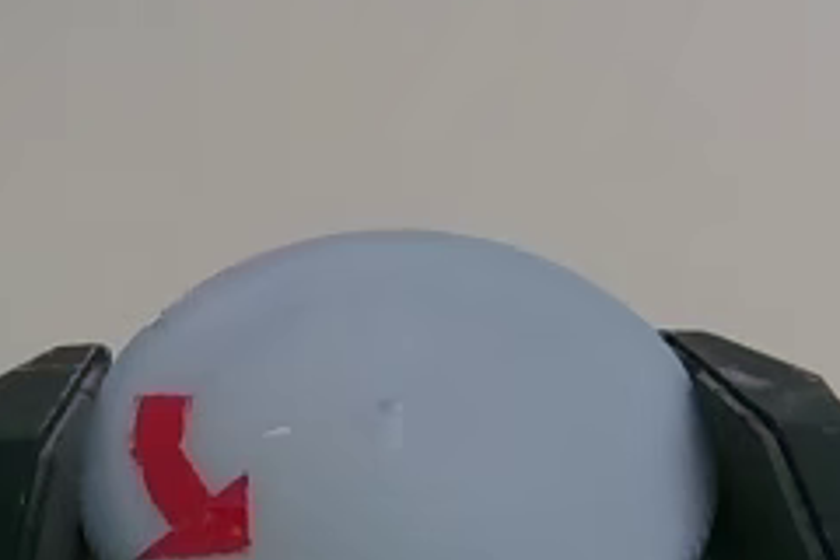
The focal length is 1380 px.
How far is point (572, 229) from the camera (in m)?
0.270
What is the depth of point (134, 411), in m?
0.111
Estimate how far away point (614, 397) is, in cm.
11.0
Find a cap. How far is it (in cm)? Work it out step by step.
Location: (397, 498)
Opposite edges: (85, 495), (712, 495)
Size in pixels = 712 - 85 = 627 px
True size ≈ 4.8 cm
Depth = focal length × true size / size in pixels = 1380 × 4.8 / 627 = 10.6 cm
